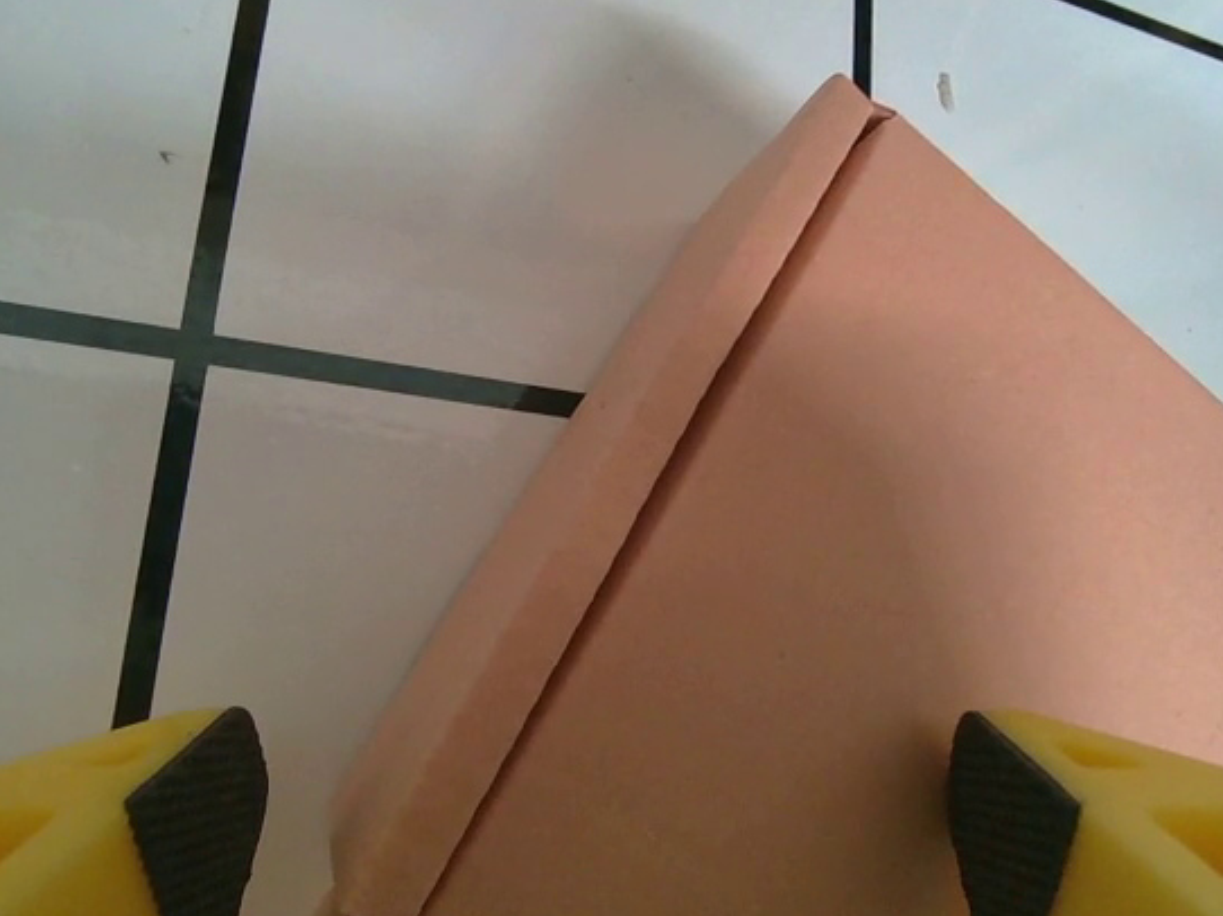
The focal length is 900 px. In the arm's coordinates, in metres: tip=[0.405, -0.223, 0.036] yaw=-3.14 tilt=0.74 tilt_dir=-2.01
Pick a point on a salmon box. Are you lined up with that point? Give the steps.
Salmon box: at (876, 483)
Going straight down, the gripper lands at: (602, 751)
Offset right in the picture ≈ 0.026 m
Offset up in the picture ≈ 0.028 m
Picture right, in the arm's axes = (cos(yaw), sin(yaw)) = (cos(-3.14), sin(-3.14)) = (-1.000, -0.002)
Picture up, in the arm's axes = (-sin(yaw), cos(yaw)) = (0.002, -1.000)
Move = offset right × picture right + offset up × picture up = 0.026 × (-1.000, -0.002) + 0.028 × (0.002, -1.000) = (-0.026, -0.028) m
New position = tip + move = (0.405, -0.223) + (-0.026, -0.028) = (0.379, -0.251) m
Length of the move = √((-0.026)² + (-0.028)²) = 0.038 m
Lined up (within 0.02 m)? 0.038 ≥ 0.02, so no
